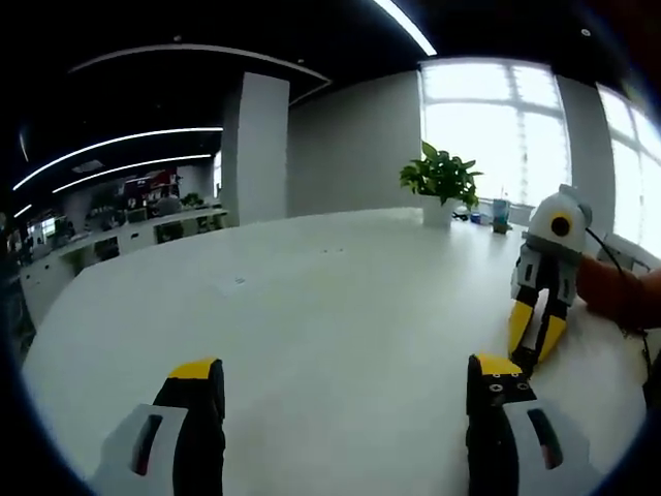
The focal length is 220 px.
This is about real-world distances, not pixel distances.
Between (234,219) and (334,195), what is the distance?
1.445 m

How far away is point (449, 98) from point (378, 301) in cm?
266.7

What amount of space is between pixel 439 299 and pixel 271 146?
2.803 m

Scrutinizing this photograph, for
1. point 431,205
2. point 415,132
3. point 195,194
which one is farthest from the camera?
point 195,194

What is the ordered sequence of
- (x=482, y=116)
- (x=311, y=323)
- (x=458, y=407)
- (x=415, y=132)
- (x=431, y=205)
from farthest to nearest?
(x=415, y=132)
(x=482, y=116)
(x=431, y=205)
(x=311, y=323)
(x=458, y=407)

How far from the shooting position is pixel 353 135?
8.631 ft

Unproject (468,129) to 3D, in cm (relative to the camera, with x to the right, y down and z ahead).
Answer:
(138.2, -141.4, 176.0)

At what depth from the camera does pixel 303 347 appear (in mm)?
188

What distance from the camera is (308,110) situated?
300.3 cm

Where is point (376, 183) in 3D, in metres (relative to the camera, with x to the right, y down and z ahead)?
(0.451, -0.969, 2.620)

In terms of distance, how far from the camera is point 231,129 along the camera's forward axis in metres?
2.135

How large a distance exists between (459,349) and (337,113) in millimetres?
3359

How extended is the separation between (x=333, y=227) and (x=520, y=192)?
2099mm

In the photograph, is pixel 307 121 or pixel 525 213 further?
pixel 307 121

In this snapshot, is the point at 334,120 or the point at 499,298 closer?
the point at 499,298

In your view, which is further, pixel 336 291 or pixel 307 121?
pixel 307 121

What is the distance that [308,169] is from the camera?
332.6cm

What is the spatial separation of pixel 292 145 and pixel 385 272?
12.398 feet

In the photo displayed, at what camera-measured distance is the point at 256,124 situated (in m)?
2.159

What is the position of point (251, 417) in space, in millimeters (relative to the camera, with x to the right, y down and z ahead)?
(-60, 106, 110)

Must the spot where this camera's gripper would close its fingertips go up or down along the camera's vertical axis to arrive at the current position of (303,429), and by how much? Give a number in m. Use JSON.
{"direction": "down", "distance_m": 0.056}

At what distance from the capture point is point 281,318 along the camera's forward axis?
0.763 feet

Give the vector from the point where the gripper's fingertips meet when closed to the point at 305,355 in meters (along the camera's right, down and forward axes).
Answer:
(-0.028, 0.033, 0.053)

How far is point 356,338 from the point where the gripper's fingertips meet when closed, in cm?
8.4

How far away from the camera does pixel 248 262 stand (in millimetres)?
411

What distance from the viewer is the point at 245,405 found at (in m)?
0.120

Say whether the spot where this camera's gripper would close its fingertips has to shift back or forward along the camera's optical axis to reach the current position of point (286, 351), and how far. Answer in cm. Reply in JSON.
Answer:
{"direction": "forward", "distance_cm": 5.7}
